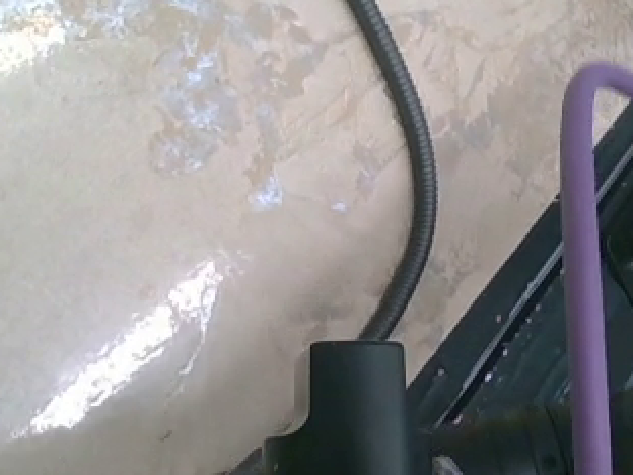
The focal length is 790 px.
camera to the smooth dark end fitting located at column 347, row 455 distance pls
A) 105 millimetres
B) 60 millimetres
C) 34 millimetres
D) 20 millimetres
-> A)
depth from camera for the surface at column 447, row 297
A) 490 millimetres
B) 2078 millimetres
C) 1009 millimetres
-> A)
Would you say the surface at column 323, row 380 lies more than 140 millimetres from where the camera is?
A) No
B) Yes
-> A)
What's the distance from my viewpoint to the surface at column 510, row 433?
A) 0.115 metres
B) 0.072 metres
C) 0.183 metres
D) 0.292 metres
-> D)
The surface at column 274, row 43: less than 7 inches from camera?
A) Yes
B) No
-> B)
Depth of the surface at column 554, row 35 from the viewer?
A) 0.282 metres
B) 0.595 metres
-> B)
